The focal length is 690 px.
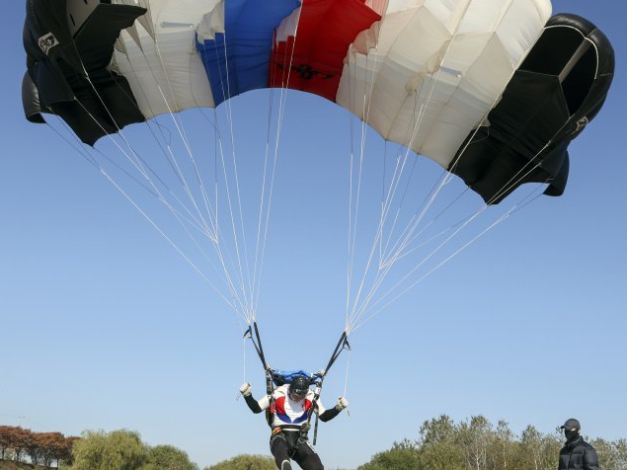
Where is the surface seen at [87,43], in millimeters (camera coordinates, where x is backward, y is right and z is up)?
(-7439, -2411, 2031)

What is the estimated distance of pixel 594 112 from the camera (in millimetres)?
8015

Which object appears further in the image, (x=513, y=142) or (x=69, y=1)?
(x=513, y=142)

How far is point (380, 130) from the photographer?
31.1 feet

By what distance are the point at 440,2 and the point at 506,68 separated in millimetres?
1074

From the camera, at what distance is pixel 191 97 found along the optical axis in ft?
29.4

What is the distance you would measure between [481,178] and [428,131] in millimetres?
1010

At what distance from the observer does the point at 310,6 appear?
8.10m

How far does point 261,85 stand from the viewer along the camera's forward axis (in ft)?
30.5

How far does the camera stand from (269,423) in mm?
7462

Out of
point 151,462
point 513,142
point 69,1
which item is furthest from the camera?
point 151,462

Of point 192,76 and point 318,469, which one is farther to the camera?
point 192,76

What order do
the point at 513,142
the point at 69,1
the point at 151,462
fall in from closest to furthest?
the point at 69,1, the point at 513,142, the point at 151,462

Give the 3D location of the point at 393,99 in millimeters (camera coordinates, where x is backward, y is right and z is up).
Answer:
(-9035, 1042, 1757)

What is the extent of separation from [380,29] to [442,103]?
48.0 inches

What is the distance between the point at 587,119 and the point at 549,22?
1204 millimetres

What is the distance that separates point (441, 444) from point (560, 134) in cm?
3571

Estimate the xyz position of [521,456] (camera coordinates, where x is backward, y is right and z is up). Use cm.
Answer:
(-4285, 1323, -1407)

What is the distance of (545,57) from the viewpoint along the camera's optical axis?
7877 millimetres

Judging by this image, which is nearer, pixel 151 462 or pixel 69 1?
pixel 69 1

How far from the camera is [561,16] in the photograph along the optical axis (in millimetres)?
7688

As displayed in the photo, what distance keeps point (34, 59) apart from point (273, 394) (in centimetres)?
456

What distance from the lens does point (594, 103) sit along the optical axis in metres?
7.85
